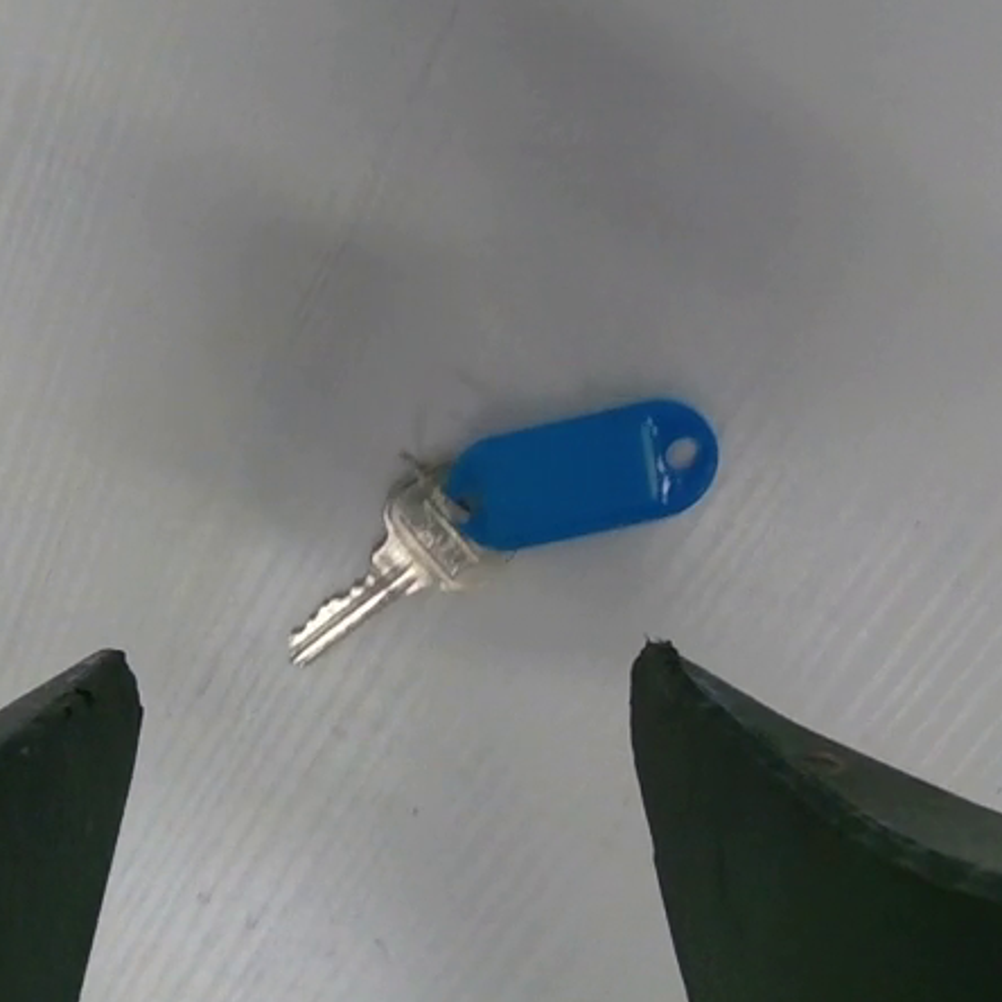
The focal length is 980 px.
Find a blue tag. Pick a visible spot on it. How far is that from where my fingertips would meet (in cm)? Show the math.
Where the fingertips would meet: at (381, 667), depth ≈ 14.9 cm
Blue tag: at (596, 472), depth ≈ 17.1 cm
Ahead = object depth - fingertip depth = 17.1 - 14.9 = 2.2 cm
Right of the fingertips ≈ 3.8 cm
Down from the fingertips ≈ -3.1 cm
Straight-line distance = √(ahead² + right² + down²) = √(2.2² + 3.8² + (-3.1)²) = 5.4 cm
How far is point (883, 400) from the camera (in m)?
0.17
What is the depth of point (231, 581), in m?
0.19
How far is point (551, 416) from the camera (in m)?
0.17
